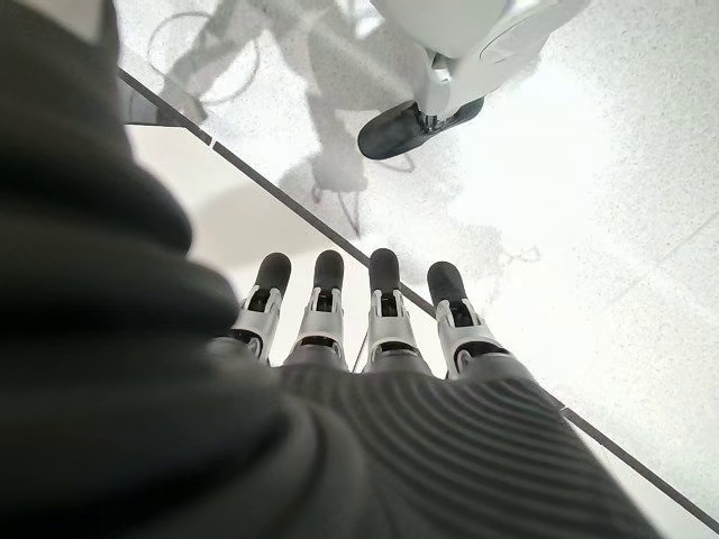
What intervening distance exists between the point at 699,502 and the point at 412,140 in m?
0.711

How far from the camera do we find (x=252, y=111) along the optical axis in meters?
0.602

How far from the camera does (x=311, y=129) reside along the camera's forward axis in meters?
0.586

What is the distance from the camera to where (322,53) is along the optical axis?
1.829ft

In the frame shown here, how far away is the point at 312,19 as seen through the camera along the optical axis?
1.822 ft

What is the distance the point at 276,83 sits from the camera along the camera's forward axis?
0.586m

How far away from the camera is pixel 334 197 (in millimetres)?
593

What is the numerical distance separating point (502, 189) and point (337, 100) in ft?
0.950

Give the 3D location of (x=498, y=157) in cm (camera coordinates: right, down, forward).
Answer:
(24.0, -13.6, 53.2)

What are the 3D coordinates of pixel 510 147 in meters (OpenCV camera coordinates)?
(0.256, -0.149, 0.528)

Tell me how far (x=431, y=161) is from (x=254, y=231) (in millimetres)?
293

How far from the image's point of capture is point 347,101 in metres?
0.564

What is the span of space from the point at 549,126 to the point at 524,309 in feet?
0.894

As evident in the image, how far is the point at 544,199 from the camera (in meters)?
0.528

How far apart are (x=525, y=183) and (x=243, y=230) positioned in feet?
1.352

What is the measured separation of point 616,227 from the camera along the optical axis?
0.525 metres

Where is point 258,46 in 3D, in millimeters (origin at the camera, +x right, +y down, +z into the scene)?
(-125, -327, 581)

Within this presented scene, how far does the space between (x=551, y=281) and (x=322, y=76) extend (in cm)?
47.2
